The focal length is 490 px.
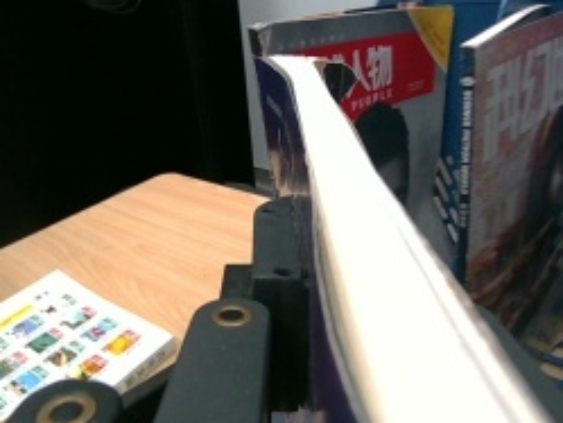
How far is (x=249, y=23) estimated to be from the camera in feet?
6.062

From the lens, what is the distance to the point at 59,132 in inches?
62.94

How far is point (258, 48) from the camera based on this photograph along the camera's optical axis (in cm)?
23.4

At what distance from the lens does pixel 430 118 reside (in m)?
0.397

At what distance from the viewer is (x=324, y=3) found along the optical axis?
1.628 metres

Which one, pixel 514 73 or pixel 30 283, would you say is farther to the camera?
pixel 30 283

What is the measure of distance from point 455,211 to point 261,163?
1.680 meters

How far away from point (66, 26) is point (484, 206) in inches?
62.50

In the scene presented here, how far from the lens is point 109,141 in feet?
5.766

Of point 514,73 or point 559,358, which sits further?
point 559,358

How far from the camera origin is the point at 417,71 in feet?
1.208

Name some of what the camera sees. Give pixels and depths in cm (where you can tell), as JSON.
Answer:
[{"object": "red cover", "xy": [362, 64]}, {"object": "reddish-brown cover", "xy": [521, 139], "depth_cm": 25.2}]

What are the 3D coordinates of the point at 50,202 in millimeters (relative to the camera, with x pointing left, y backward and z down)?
(781, -1647, -31)

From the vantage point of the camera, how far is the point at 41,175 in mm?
1596

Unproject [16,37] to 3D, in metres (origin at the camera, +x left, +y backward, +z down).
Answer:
(0.768, -1.401, -0.506)

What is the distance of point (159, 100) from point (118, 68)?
0.645 ft

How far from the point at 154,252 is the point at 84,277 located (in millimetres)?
85

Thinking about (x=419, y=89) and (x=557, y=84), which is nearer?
(x=557, y=84)
